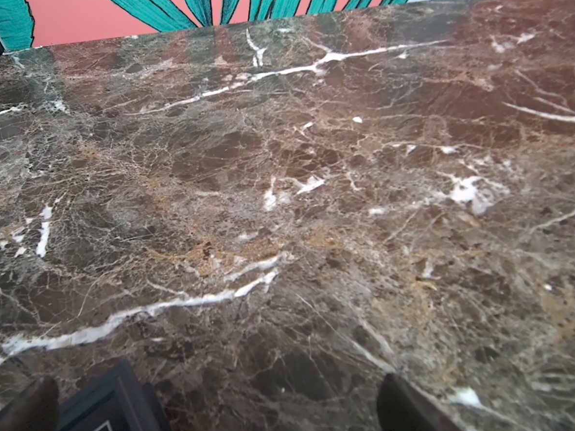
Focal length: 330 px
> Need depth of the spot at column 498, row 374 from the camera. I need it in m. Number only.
0.166
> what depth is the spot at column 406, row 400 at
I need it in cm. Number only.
9.2
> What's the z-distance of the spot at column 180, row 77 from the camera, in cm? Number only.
28.8
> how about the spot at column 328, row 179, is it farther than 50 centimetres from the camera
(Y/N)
N
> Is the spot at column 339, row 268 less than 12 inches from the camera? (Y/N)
Y
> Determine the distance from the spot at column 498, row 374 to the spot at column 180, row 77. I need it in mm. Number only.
290
